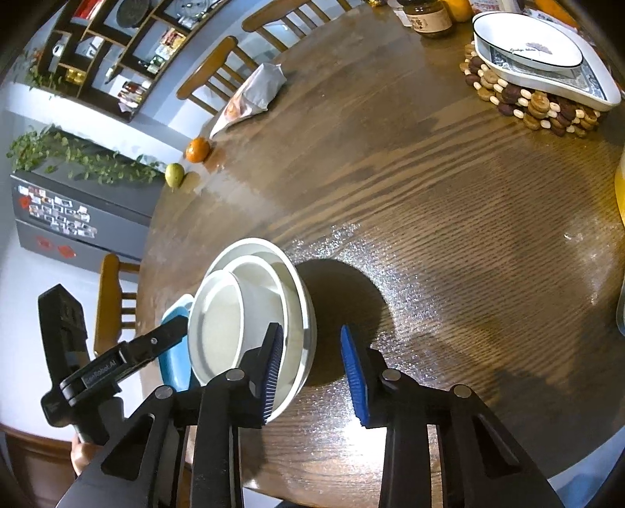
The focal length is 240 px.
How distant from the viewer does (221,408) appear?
0.201ft

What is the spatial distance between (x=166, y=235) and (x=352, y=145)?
19.61 inches

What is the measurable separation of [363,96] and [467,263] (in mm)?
222

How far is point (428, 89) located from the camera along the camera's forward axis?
175 mm

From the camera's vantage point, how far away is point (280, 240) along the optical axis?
247 mm

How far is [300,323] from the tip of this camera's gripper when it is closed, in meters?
0.011

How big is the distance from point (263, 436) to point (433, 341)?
0.615ft

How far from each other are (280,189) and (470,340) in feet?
0.791

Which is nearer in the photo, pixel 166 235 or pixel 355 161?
pixel 355 161

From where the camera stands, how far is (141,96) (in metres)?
0.863

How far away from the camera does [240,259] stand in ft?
0.600

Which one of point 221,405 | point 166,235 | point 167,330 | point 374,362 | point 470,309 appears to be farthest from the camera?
point 166,235

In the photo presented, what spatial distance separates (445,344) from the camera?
5.13 inches

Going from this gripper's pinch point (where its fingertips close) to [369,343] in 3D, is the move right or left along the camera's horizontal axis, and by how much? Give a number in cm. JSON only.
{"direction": "right", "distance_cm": 4.1}

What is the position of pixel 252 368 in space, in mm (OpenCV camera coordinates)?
(-23, 39, 86)

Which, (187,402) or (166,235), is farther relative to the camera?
(166,235)

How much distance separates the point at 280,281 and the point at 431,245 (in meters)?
0.106

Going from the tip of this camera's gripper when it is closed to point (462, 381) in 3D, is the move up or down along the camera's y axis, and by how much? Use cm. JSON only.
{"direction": "down", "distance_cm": 3.5}

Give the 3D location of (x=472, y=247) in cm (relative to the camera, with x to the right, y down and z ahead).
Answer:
(10.8, -1.3, 13.3)

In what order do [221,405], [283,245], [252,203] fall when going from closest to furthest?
[221,405]
[283,245]
[252,203]

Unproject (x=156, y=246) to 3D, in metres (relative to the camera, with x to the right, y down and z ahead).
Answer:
(-0.429, -0.057, 0.568)

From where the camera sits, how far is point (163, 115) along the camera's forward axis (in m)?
1.111

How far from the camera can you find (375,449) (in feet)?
0.440

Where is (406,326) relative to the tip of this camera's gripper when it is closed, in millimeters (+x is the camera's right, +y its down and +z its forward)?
(63, 3, 21)

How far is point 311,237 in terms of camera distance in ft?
0.727

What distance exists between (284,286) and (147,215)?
1.494 m

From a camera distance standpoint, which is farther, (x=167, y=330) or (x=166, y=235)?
(x=166, y=235)
